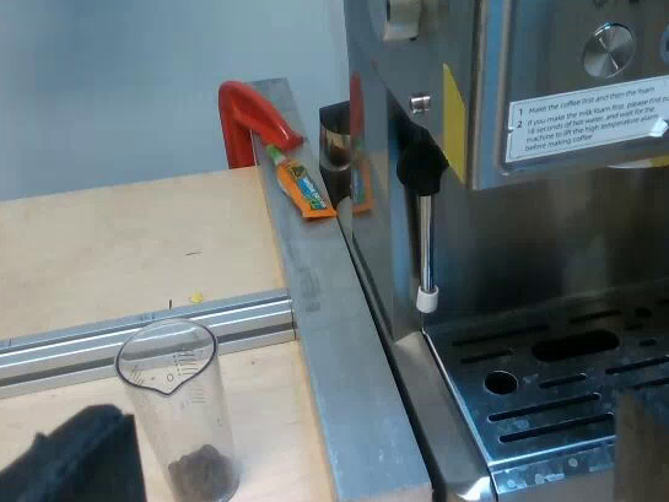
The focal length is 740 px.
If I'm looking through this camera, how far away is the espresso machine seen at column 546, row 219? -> The espresso machine seen at column 546, row 219 sits about 44.7 cm away.
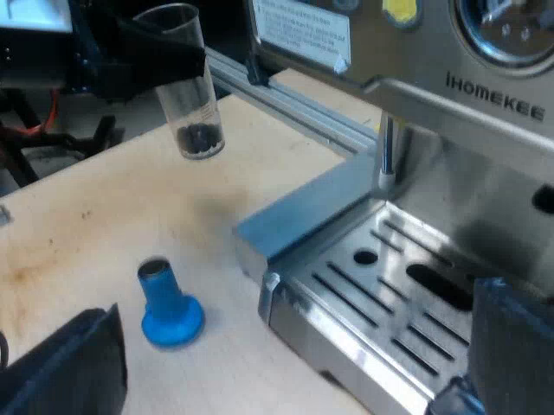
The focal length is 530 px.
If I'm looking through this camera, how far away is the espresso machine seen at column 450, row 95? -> The espresso machine seen at column 450, row 95 sits about 19.6 cm away.
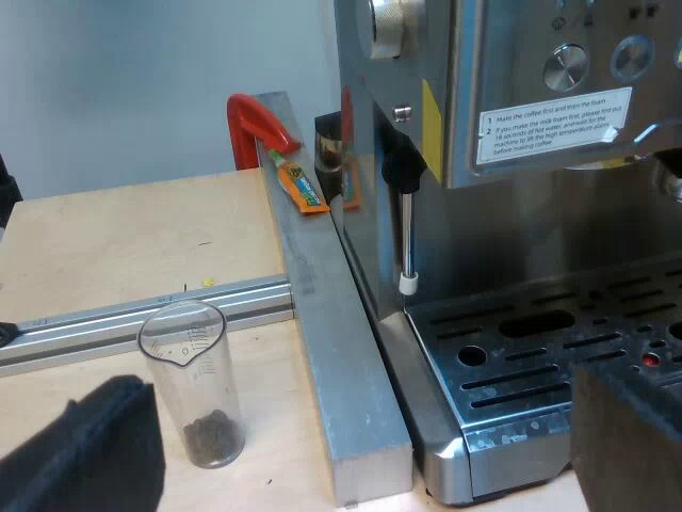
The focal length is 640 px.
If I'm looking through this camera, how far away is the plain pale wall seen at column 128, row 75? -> The plain pale wall seen at column 128, row 75 sits about 117.7 cm away.
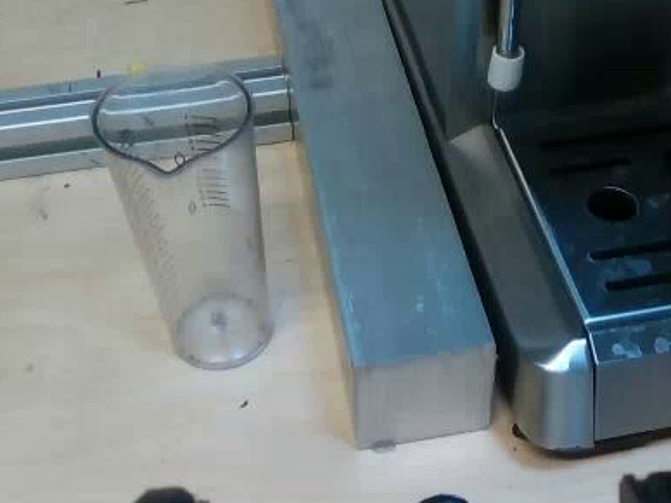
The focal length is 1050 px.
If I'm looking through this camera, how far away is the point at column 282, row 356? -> The point at column 282, row 356 sits about 42.1 cm away.
